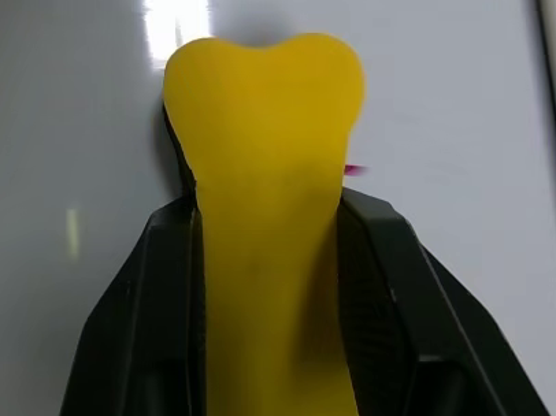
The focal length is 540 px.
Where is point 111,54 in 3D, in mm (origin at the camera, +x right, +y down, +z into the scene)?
(-33, -31, 103)

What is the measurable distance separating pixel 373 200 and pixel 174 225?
3.5 centimetres

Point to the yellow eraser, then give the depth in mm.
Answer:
(267, 233), 89 mm

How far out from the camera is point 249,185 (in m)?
0.09

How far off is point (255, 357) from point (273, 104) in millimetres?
42

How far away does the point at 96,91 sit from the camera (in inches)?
4.01

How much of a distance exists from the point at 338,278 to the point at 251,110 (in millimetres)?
31

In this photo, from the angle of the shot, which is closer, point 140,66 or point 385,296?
point 385,296

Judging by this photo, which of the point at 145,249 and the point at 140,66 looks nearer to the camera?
the point at 145,249

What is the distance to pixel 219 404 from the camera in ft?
0.30

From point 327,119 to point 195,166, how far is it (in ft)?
0.08

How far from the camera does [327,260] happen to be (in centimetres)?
9.3

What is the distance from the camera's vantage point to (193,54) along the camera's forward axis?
0.09 meters

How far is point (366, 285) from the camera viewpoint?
0.08 m

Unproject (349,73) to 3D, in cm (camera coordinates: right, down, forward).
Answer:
(1.2, -2.4, 9.5)

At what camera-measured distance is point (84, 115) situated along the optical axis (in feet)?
0.33

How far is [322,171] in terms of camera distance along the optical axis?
0.301 ft

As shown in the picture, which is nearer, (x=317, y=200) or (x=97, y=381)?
(x=97, y=381)
